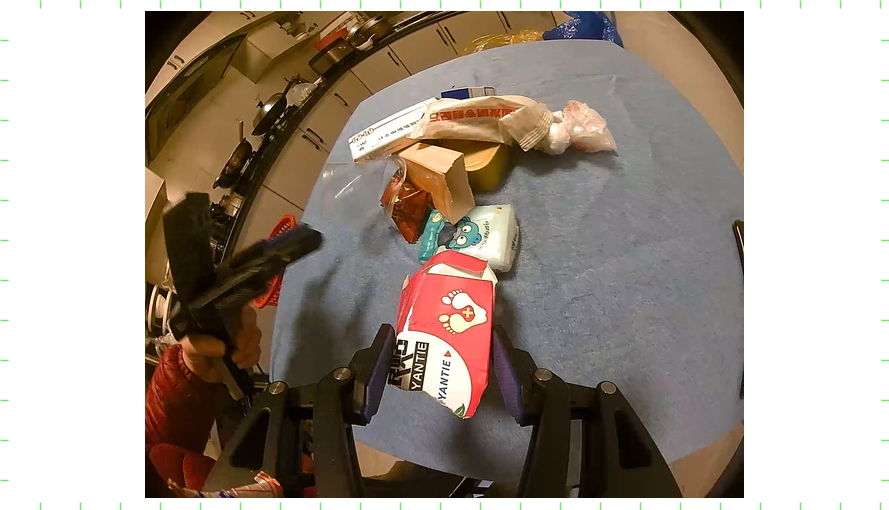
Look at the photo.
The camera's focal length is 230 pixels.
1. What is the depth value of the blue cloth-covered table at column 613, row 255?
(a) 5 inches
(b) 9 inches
(a)
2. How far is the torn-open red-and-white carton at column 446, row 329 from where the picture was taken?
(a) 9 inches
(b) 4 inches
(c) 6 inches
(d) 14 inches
(b)
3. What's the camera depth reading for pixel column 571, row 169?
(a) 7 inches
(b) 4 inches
(a)
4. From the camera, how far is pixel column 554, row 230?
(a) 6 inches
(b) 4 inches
(a)
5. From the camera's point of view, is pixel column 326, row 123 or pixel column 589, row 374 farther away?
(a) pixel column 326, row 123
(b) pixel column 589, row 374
(a)
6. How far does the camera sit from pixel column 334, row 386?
3 inches
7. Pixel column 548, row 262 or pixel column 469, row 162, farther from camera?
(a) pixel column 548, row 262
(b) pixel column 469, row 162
(b)
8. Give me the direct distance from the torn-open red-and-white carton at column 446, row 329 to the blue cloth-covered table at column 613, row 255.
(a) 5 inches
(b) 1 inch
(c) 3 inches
(a)
